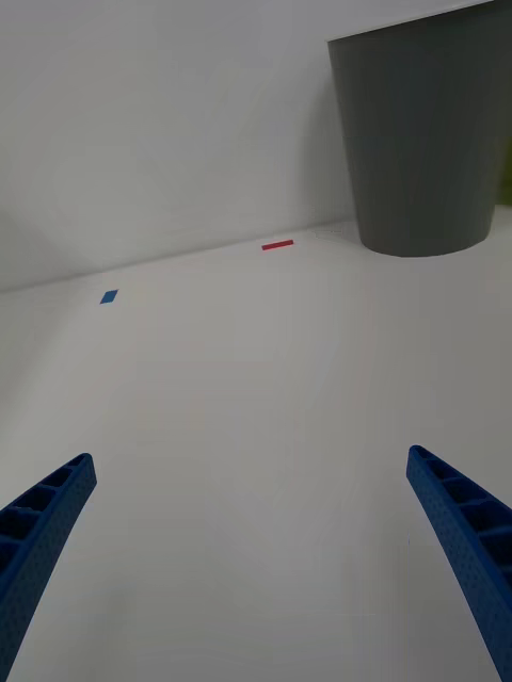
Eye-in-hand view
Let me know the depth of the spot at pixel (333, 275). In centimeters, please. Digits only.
49.1

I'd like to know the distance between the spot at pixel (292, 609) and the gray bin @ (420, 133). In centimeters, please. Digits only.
41.5

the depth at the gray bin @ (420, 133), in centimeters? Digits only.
40.4

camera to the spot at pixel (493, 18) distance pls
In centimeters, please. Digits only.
34.2

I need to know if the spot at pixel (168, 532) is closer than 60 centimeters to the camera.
yes

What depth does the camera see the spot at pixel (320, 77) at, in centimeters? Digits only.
52.3

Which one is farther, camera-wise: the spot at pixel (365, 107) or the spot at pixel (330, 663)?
spot at pixel (365, 107)

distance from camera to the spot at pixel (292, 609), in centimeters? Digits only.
20.2

